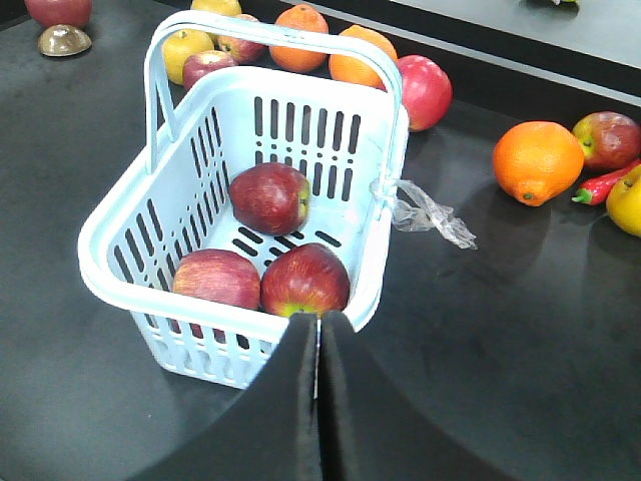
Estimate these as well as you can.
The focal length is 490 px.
Prompt: Please verify whether the lens is less than 60cm from the spot at pixel (570, 340).
Response: Yes

Prompt: From where the camera sits, does the basket near (200, 314) lie nearer than the spot at pixel (79, 120)?
Response: Yes

Prompt: For this photo, is the spot at pixel (155, 435) or the spot at pixel (80, 127) closer to the camera? Answer in a sentence.
Response: Looking at the spot at pixel (155, 435) and the spot at pixel (80, 127), the camera sits closer to the spot at pixel (155, 435).

Prompt: Need the closer of the spot at pixel (233, 326) and the spot at pixel (47, 223) to the camera. Answer in a sentence.
Response: Of the two, the spot at pixel (233, 326) and the spot at pixel (47, 223), the one nearest the camera is the spot at pixel (233, 326).

Prompt: How far off is the spot at pixel (532, 265) from whoever took this picture in centimeters? Answer in a sentence.
Response: From the look of it, the spot at pixel (532, 265) is 52.6cm from the camera.

Prompt: Find the distance between the spot at pixel (570, 340) and the spot at pixel (80, 127). In centimeters, please. Answer in a sentence.
Response: In the real scene, the spot at pixel (570, 340) and the spot at pixel (80, 127) are separated by 61.6cm, point to point.

